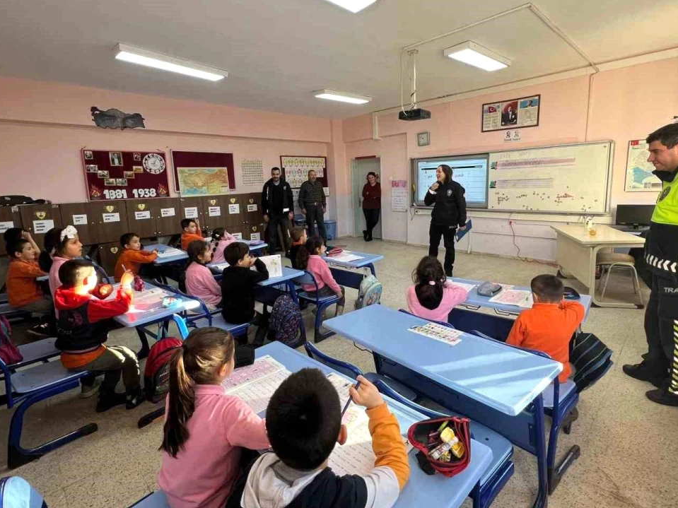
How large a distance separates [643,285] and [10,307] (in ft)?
22.7

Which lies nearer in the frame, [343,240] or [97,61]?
[97,61]

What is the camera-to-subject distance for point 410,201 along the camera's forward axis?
6997mm

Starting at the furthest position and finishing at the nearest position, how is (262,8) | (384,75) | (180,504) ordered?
(384,75)
(262,8)
(180,504)

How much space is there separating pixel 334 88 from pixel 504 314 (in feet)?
14.0

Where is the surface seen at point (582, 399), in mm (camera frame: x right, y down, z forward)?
(1563, 926, 2195)

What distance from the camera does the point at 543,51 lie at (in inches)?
154

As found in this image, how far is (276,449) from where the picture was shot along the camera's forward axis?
2.50 feet

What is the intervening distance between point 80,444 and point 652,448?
10.2 ft

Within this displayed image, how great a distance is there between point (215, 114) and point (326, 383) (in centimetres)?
636

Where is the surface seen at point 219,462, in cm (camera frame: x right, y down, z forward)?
(-34, 59, 101)

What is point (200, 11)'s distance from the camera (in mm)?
2733

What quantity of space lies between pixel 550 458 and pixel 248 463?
137cm

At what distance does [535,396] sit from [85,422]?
2.54 m

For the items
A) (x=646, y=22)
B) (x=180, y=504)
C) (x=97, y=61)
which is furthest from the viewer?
(x=97, y=61)

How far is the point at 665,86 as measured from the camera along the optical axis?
397cm

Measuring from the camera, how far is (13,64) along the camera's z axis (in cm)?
381

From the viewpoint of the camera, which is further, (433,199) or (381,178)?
(381,178)

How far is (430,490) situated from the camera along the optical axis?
86 cm

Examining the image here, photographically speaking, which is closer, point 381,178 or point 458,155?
point 458,155

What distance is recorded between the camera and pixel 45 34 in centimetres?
308

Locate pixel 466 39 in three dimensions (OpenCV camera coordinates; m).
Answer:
(1.36, -2.28, 3.47)

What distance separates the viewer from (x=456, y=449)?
0.90 m
